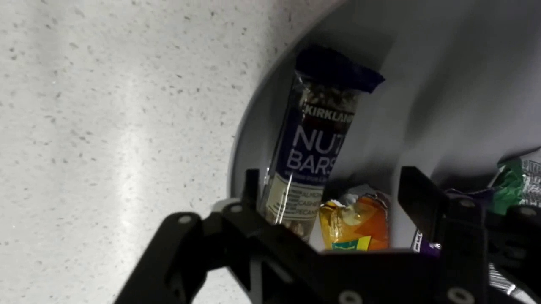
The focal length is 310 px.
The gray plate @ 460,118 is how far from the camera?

Around 0.193 m.

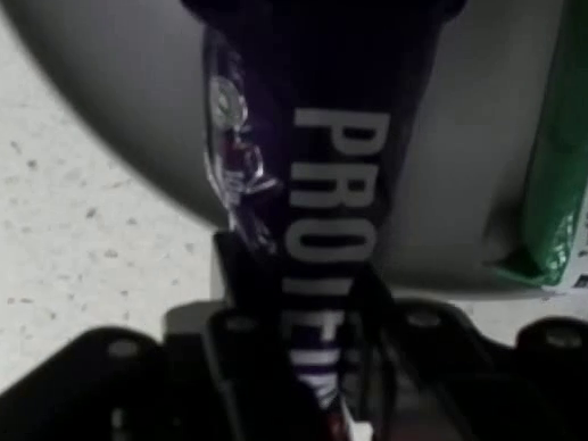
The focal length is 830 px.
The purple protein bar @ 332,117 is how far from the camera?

Around 0.135 m.

